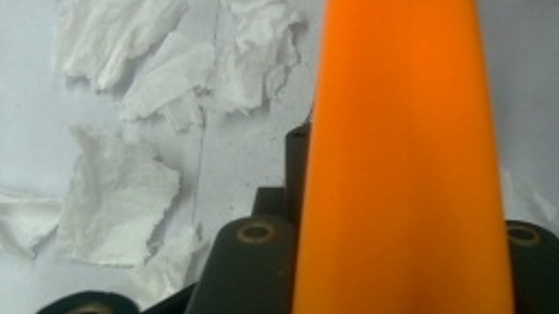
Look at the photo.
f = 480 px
Question: For my lab report, what is the width of the paper at (123, 192)?
Answer: 1.6 inches

Question: Depth to the paper at (123, 192), please.
Answer: 7.4 inches

